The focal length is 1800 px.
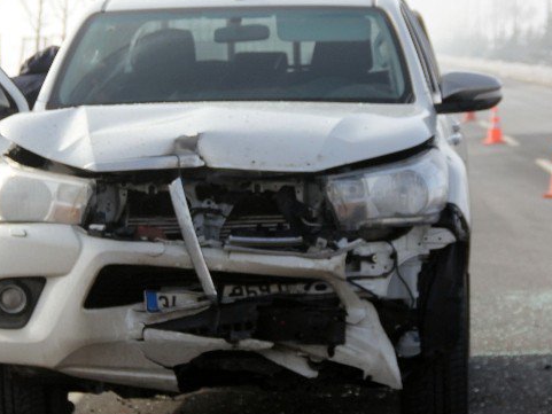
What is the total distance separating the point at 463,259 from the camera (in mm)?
6466

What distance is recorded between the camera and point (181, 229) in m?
6.03

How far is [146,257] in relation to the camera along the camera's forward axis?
19.9 feet

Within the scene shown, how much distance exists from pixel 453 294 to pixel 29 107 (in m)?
2.36

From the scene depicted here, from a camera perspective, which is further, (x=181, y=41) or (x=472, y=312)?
(x=472, y=312)

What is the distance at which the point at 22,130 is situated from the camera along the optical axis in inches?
256

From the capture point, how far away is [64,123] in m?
6.60

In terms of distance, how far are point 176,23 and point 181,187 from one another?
212 centimetres

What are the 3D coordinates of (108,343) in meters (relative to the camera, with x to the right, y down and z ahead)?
(-0.59, 0.48, 6.28)

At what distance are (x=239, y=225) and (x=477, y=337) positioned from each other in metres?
3.76

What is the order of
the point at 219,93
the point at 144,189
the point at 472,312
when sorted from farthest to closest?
the point at 472,312
the point at 219,93
the point at 144,189

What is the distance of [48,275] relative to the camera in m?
6.27

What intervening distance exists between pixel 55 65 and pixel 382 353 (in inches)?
89.9

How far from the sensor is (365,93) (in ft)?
24.5

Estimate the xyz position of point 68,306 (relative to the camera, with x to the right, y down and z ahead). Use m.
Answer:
(-0.72, 0.35, 6.22)

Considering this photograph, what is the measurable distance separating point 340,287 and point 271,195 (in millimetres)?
413

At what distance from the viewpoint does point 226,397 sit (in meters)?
8.13

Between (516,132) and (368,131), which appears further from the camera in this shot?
(516,132)

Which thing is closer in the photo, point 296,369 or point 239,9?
point 296,369

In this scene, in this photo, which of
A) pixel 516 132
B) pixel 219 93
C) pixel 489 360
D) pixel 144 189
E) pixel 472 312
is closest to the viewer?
pixel 144 189

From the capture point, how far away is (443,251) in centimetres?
628

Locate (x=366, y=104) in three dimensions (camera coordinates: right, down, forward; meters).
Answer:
(0.36, -0.41, 7.21)

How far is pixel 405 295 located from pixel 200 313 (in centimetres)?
71
